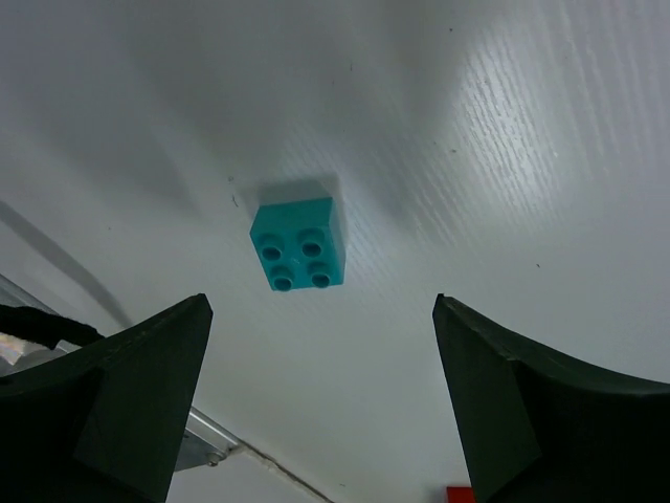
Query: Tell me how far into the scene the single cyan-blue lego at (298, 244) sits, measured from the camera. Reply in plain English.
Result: The single cyan-blue lego at (298, 244) sits about 0.160 meters away.
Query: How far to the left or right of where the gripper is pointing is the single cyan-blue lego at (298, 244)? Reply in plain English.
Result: Something like 0.009 meters left.
